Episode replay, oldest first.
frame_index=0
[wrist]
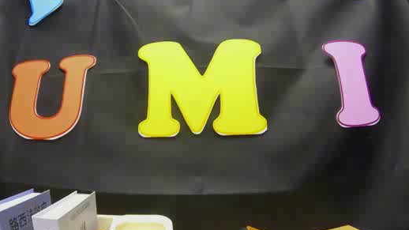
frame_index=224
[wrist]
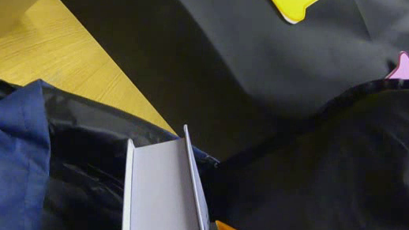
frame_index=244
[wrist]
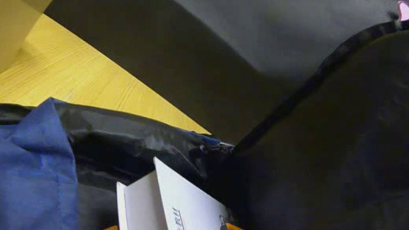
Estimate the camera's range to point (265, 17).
about 0.456 m
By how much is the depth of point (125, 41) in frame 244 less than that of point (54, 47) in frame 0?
0.217 m
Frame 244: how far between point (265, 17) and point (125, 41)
about 0.286 m
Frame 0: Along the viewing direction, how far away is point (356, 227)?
about 0.604 m
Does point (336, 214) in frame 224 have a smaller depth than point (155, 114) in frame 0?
yes
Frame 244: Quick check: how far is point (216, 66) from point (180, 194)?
about 0.394 m
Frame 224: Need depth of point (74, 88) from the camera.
about 0.330 m
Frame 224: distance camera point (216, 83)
about 0.512 m
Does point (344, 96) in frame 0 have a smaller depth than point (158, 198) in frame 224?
no
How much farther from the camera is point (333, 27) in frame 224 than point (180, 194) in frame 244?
0.315 m
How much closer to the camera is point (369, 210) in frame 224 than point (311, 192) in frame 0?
0.505 m
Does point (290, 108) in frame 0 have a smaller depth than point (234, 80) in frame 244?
no
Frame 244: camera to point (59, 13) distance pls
about 0.420 m
